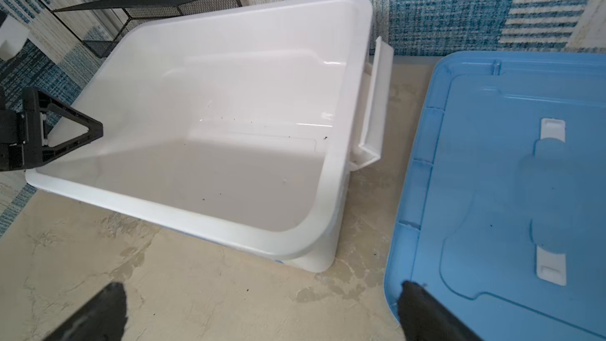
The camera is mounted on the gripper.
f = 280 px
Relative to the jaws, the side-to-side position of the blue lid at x=531, y=226 is 25.3 centimeters right.
The fingertips would draw even with the blue lid at x=531, y=226 after a forward move of 13.6 centimeters.
Measured against the claw, the white bin at x=221, y=96 lies left.
The white bin at x=221, y=96 sits 43.8 centimeters from the camera.
